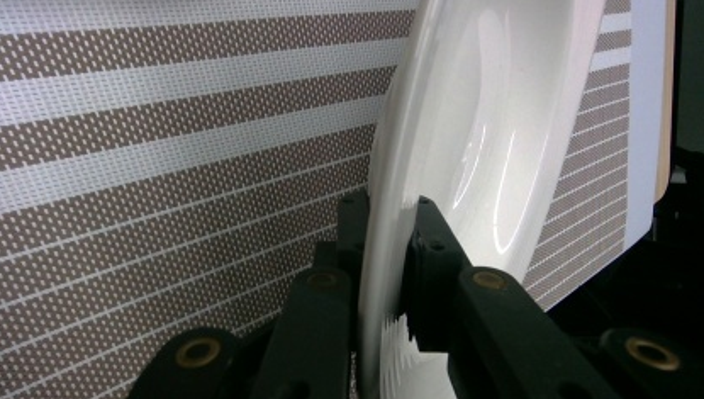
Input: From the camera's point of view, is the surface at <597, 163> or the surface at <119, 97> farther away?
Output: the surface at <597, 163>
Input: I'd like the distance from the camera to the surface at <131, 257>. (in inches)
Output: approximately 4.6 in
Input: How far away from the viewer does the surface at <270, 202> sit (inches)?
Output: approximately 5.5 in
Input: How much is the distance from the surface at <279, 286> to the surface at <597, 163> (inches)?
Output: approximately 9.7 in
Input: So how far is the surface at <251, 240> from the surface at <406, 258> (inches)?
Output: approximately 2.9 in
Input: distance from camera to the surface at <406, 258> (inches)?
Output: approximately 3.2 in
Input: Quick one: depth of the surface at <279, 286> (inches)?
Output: approximately 5.7 in
